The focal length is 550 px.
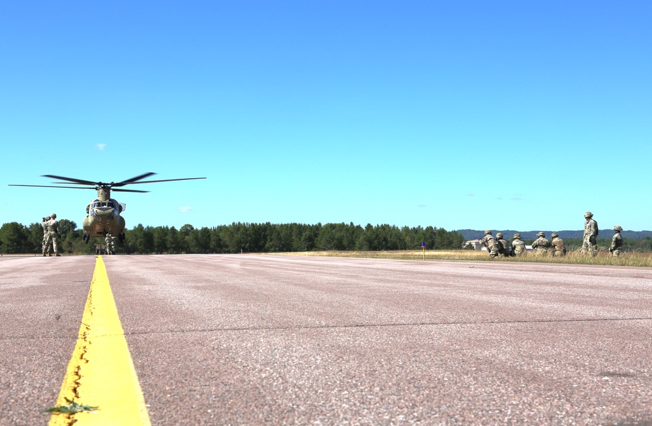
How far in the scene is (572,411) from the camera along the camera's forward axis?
2.35 metres

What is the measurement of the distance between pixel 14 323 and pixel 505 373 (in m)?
4.37

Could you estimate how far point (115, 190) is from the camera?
44281 mm

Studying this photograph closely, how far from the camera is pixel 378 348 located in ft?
12.4

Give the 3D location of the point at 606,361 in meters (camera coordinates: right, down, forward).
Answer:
(1.70, 0.90, 3.34)

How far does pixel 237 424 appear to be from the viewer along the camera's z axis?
2193 mm

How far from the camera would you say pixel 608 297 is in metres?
7.40

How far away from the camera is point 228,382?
9.34 ft

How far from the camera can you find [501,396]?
2.58 m

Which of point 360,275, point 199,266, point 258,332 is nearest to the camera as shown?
point 258,332

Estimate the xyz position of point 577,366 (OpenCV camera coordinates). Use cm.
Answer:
(147, 89, 322)

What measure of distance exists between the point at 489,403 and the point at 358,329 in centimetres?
222

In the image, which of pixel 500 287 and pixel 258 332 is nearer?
pixel 258 332

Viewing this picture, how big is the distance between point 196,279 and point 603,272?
1023cm

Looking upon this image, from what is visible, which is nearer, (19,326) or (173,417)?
(173,417)

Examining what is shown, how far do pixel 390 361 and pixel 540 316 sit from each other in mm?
2678

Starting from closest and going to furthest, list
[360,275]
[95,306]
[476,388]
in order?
[476,388]
[95,306]
[360,275]

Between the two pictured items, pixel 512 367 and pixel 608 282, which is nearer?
pixel 512 367

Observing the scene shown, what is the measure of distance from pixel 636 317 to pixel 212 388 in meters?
4.47

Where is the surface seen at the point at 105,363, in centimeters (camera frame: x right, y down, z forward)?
(-132, 91, 332)

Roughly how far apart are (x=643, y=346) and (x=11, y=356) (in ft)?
14.0

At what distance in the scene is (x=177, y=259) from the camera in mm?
28391

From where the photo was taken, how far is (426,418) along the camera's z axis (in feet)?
7.41
